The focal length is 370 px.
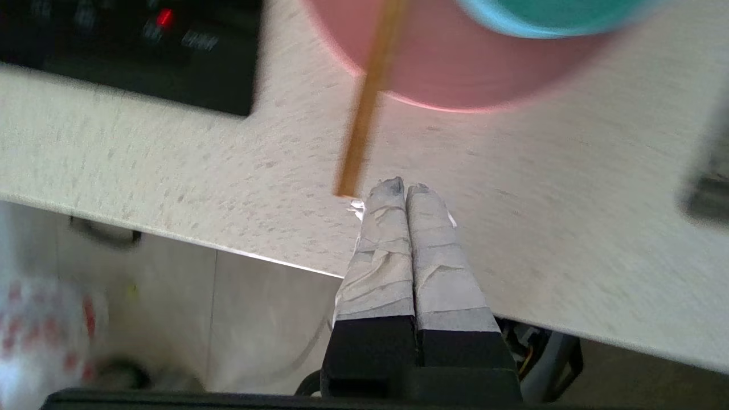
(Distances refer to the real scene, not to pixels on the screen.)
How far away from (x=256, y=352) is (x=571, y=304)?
3.944 feet

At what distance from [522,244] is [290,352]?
115.5 centimetres

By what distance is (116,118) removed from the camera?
0.272 m

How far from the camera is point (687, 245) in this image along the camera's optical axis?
0.835ft

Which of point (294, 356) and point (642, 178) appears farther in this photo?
point (294, 356)

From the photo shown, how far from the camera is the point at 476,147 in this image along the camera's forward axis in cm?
25.2

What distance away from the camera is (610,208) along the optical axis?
0.253 m

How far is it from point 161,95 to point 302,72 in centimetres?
10.2

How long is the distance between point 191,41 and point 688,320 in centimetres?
40.3

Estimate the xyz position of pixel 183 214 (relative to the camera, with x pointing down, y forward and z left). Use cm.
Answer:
(0.4, 29.1, 14.4)

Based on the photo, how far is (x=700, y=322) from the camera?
270 mm

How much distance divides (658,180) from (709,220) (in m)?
0.046

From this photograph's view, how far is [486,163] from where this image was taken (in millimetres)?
254

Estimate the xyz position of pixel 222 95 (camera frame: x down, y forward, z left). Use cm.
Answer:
(-7.8, 25.4, 9.8)

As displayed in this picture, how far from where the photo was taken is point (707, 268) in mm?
258

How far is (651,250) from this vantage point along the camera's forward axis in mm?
258

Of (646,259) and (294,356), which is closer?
(646,259)

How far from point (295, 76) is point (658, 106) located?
9.19 inches

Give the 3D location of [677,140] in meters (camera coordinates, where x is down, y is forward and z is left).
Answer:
(-0.044, 0.236, -0.199)

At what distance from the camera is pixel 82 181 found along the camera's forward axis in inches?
11.44
